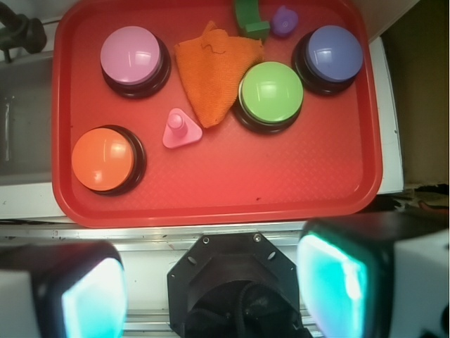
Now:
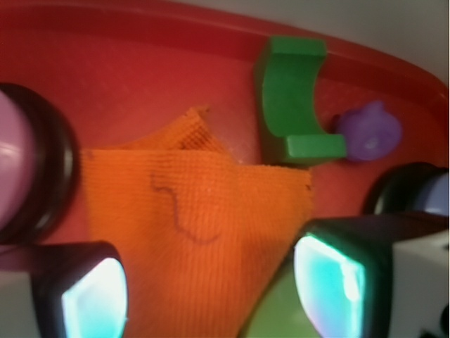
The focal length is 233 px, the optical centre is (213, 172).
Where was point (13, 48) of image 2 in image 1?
[129, 20]
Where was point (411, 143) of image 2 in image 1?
[318, 25]
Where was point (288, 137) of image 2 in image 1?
[246, 25]
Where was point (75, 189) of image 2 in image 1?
[171, 67]
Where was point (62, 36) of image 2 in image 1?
[149, 11]
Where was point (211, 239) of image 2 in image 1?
[223, 53]
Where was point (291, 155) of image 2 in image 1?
[248, 31]
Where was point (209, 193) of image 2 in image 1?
[220, 41]
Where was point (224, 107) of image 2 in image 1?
[223, 26]
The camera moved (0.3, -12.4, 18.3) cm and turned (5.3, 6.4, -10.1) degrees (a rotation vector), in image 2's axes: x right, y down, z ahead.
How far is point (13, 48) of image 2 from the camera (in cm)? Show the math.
Match in image 1: (129, 20)
Lens distortion: too large to triangulate
Estimated depth: about 11.7 cm
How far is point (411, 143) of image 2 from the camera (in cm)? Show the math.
Match in image 1: (318, 25)
Lens distortion: too large to triangulate
Estimated depth: about 14.5 cm
